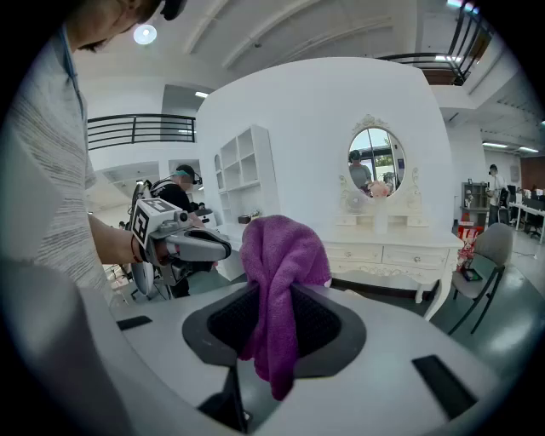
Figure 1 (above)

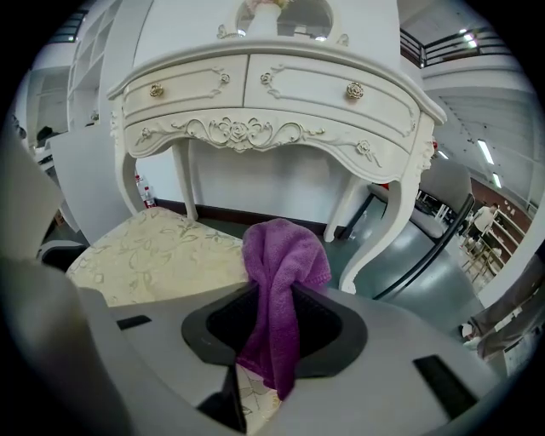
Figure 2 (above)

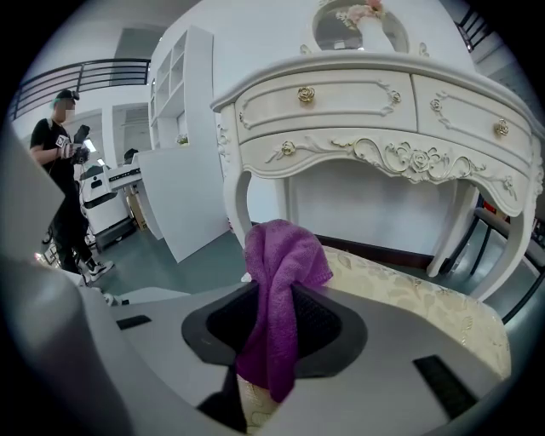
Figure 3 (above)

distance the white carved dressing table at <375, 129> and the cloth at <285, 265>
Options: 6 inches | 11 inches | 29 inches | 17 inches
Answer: 11 inches
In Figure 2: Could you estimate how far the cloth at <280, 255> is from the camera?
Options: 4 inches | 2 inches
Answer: 4 inches
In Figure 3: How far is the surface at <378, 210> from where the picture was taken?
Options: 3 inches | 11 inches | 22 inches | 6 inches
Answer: 22 inches
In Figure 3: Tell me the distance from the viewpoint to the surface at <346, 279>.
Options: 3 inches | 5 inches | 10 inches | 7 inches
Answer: 5 inches
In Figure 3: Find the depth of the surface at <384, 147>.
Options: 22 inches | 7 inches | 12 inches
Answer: 7 inches
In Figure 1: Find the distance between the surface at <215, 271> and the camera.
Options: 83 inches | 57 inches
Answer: 83 inches
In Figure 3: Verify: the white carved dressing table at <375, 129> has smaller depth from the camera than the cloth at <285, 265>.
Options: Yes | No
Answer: No
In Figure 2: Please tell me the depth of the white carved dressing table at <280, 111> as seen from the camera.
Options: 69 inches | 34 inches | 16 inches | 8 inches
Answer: 8 inches
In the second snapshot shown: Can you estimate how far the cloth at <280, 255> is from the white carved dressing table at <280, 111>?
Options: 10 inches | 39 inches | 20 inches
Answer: 10 inches
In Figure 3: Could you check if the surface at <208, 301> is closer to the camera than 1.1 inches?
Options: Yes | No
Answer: No
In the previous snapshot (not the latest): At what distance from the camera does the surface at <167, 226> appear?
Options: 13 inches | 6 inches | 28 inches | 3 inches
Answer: 6 inches
